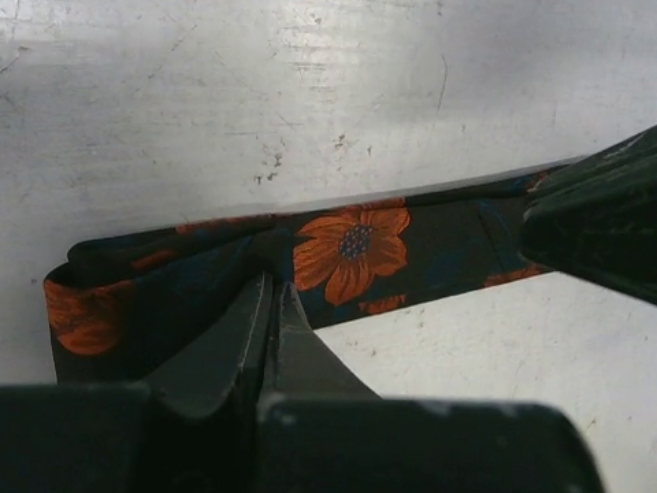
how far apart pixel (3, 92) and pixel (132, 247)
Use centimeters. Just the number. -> 4.6
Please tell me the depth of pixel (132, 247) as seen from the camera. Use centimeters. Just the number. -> 13.3
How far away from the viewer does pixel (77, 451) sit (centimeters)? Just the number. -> 3.1
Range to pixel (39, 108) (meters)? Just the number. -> 0.117
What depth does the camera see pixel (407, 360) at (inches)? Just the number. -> 8.4
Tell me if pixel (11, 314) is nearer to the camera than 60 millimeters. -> No.
